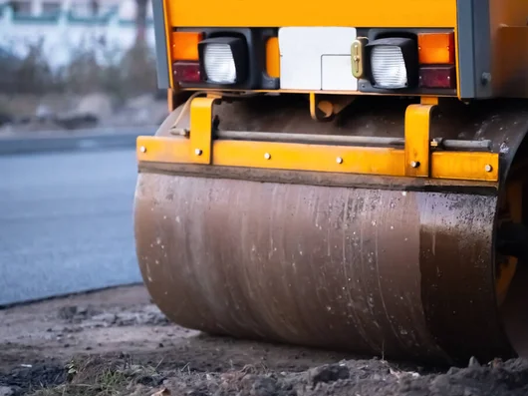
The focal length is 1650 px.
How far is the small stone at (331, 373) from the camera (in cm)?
502.4
